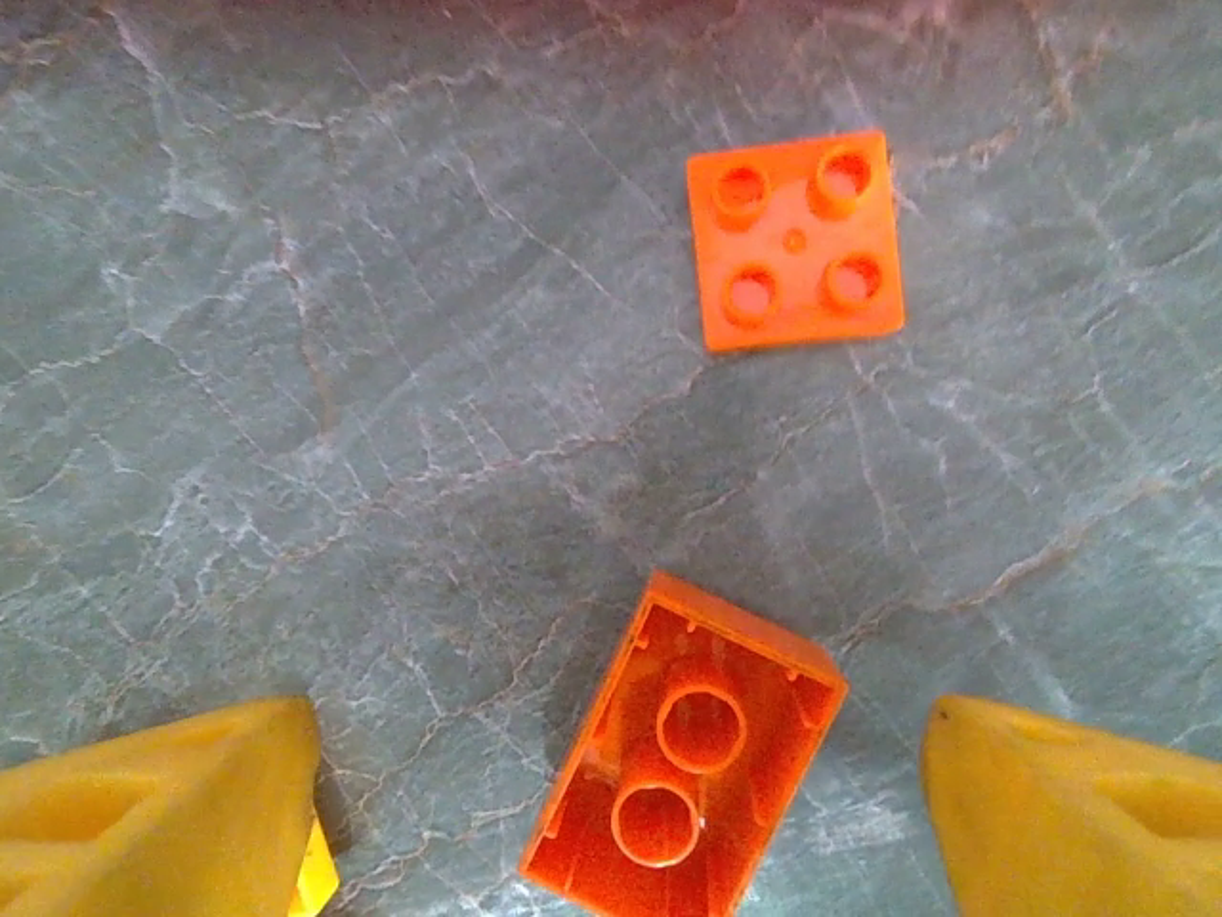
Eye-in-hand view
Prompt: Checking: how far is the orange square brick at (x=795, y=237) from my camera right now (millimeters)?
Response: It's roughly 119 mm from the lens.

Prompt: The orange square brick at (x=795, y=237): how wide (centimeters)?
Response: That'd be about 3.1 cm.

